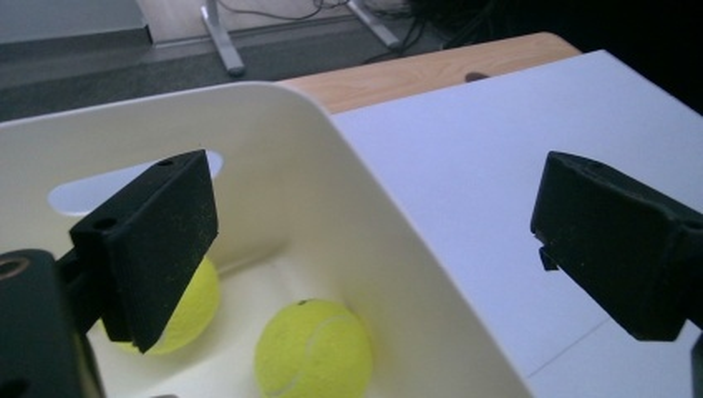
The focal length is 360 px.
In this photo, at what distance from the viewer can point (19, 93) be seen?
4.049 ft

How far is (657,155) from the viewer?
444 millimetres

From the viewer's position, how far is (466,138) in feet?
1.32

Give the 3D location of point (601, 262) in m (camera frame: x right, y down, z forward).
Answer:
(0.051, 0.013, 0.073)

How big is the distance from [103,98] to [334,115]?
126.3cm

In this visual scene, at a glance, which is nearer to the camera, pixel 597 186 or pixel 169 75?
pixel 597 186

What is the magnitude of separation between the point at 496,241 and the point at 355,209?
200mm

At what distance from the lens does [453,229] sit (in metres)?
0.32

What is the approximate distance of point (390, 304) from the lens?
17.0 cm

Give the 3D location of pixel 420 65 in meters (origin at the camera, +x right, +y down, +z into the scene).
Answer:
(0.103, -0.194, 0.522)

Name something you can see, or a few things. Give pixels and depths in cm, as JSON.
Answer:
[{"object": "balls", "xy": [193, 304], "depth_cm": 20.5}]

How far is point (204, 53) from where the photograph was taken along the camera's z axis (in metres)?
1.52

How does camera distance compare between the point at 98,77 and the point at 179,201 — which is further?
the point at 98,77

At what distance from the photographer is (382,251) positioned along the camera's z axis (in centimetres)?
16.2

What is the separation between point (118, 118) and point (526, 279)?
1.007 feet

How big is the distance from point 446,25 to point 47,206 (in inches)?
79.88

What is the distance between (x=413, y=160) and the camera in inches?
14.51

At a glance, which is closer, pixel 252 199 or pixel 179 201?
pixel 179 201
